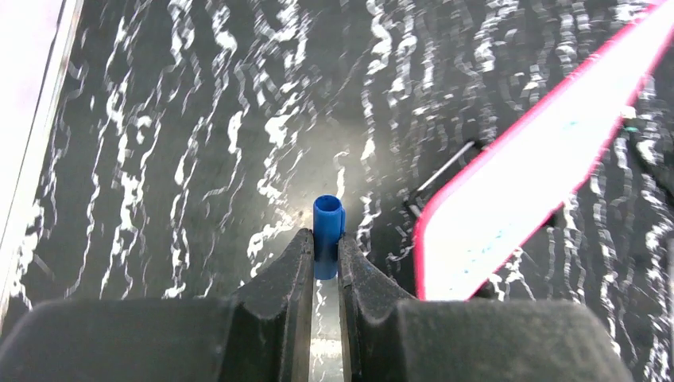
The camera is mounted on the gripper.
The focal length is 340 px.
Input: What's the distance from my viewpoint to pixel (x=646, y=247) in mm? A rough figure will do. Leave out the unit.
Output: 527
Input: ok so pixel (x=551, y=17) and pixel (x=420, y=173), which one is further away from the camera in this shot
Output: pixel (x=551, y=17)
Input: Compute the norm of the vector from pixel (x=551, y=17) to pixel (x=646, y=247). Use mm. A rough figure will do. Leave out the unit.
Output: 402
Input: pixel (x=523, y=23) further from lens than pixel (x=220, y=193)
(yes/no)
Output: yes
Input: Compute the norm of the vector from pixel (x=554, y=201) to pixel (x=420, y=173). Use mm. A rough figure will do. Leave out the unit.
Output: 171
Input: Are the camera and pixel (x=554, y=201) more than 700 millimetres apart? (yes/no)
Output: no
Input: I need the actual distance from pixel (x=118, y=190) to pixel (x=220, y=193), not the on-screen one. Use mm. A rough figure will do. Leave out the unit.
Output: 115
